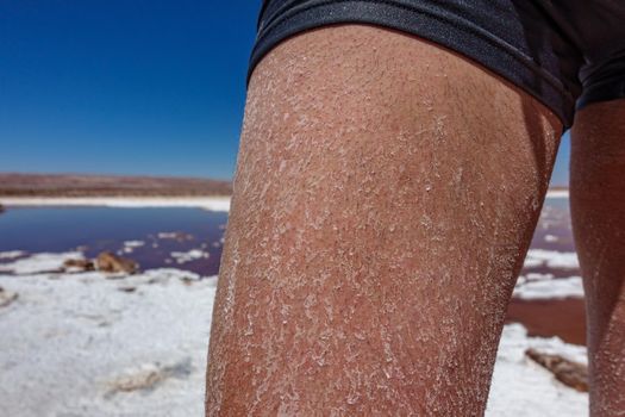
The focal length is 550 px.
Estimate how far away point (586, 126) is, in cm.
149.8
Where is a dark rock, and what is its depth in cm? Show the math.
Position in the image: (562, 369)
Edges: (525, 350), (587, 383)
Size in the image = sqrt((587 - 525)**2 + (383 - 350)**2) = 70 px
Physical size ~ 35.0 cm
Distance = focal length * physical size / size in the image = 550 * 35.0 / 70 = 275.0 cm
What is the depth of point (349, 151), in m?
1.163
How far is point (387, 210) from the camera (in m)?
1.160
